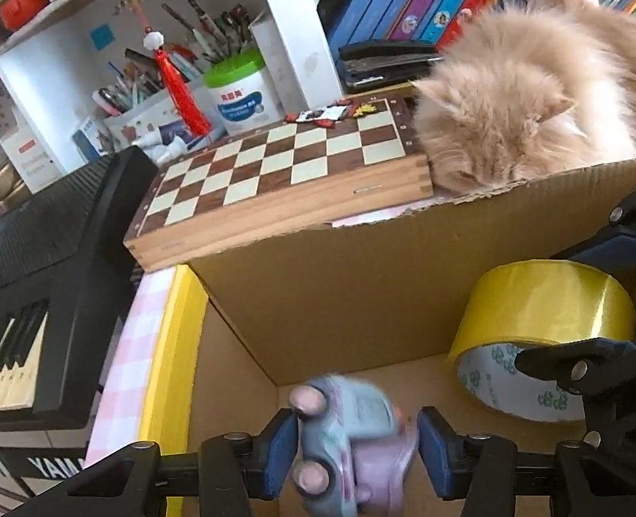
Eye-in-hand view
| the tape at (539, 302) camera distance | 5.9 inches |
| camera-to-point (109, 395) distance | 12.2 inches |
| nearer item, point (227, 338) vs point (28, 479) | point (227, 338) |
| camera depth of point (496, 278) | 6.9 inches |
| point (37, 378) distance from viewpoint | 13.3 inches |
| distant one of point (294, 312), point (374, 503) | point (294, 312) |
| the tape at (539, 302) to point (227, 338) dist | 5.8 inches |
